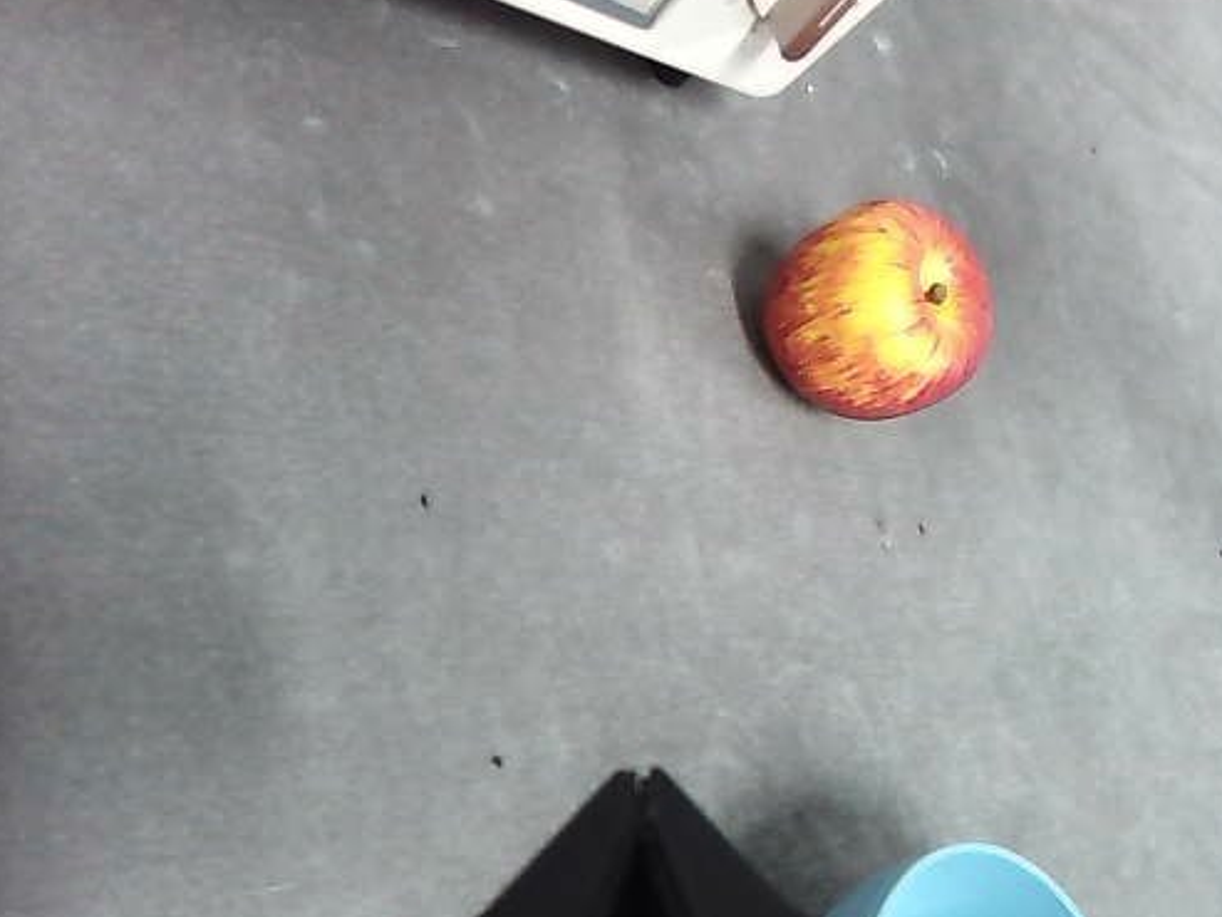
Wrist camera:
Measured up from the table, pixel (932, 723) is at 0 millimeters.
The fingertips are 148 millimeters off the table.
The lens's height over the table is 255 millimeters.
